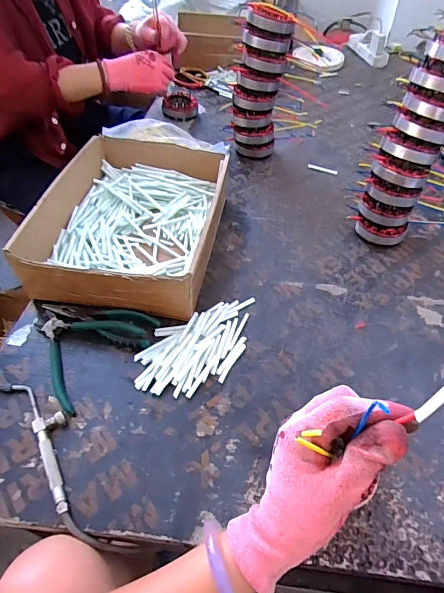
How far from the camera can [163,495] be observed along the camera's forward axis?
0.392 m

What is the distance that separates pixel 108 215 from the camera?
64.6 centimetres

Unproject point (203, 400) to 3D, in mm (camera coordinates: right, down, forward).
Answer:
(-22, 125, 464)

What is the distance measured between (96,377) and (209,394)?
141 millimetres

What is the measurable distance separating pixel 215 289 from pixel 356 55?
3.497 feet

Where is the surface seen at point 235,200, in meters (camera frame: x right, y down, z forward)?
(0.026, -0.179, 0.725)

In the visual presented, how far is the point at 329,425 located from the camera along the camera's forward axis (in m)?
0.239

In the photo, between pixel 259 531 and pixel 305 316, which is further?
pixel 305 316

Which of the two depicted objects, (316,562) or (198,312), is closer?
(316,562)

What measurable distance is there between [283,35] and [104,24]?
1.651 feet

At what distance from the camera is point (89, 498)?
0.390 metres

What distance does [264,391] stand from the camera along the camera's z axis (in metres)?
0.475

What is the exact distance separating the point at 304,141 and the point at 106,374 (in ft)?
2.223

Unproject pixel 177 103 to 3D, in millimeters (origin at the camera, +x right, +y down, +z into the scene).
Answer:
(-102, -453, 920)

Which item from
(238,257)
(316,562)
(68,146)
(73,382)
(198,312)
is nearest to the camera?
(316,562)

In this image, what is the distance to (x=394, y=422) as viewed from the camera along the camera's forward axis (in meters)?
0.229

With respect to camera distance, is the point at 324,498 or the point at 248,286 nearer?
the point at 324,498

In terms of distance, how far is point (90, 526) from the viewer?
37.5 cm

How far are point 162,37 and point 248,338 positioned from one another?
66.7cm

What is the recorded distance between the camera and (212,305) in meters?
0.556

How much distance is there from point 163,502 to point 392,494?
0.238 meters

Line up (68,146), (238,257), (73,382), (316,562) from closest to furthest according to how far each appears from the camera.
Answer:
(316,562) < (73,382) < (238,257) < (68,146)

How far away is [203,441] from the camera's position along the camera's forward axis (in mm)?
431
